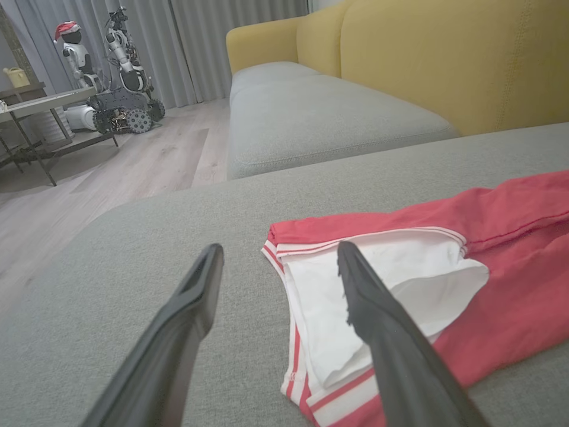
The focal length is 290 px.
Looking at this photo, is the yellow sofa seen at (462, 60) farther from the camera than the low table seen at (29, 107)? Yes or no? no
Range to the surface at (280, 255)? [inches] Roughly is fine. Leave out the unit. 10
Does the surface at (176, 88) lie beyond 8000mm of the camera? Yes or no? no
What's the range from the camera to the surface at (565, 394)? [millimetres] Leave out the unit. 165
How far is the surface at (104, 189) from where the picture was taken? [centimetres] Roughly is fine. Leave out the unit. 154
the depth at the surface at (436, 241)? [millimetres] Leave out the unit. 229
